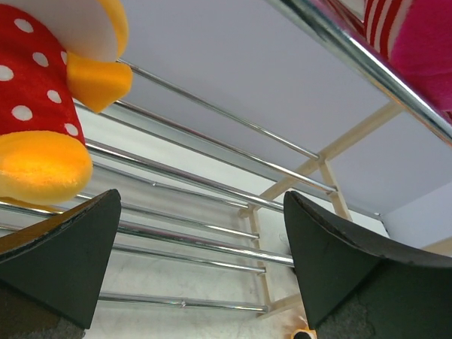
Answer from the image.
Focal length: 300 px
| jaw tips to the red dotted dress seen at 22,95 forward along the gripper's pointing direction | 26 mm |
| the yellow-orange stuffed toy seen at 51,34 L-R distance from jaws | 84 mm to the left |
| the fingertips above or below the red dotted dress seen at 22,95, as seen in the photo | below |
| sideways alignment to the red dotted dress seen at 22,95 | 83 mm to the left |
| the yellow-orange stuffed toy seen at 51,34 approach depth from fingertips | 72 mm |
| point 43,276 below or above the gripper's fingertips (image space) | below |
